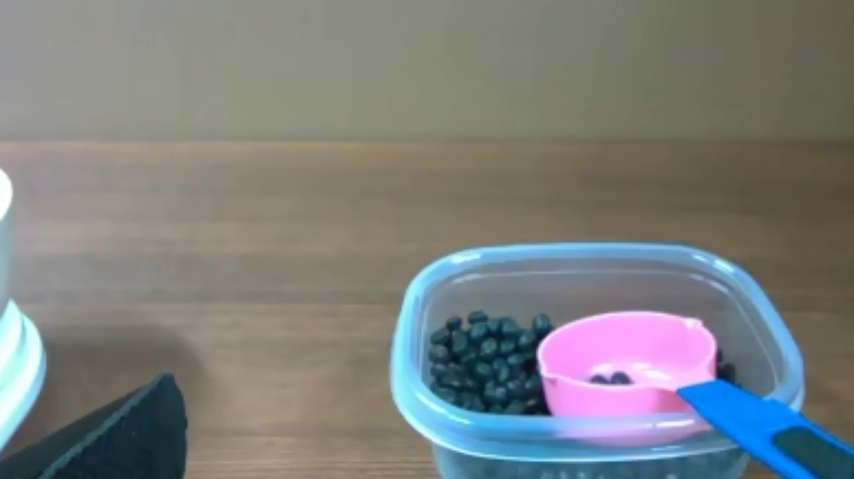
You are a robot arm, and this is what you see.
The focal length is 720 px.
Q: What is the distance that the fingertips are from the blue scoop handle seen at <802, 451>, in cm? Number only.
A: 15.3
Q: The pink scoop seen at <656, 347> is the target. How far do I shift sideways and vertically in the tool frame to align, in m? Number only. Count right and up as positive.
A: (0.055, -0.141)
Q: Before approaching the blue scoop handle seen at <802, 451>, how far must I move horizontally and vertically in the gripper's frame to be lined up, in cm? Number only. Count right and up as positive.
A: (8.0, -9.7)
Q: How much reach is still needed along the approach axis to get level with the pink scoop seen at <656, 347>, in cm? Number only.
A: 18.8
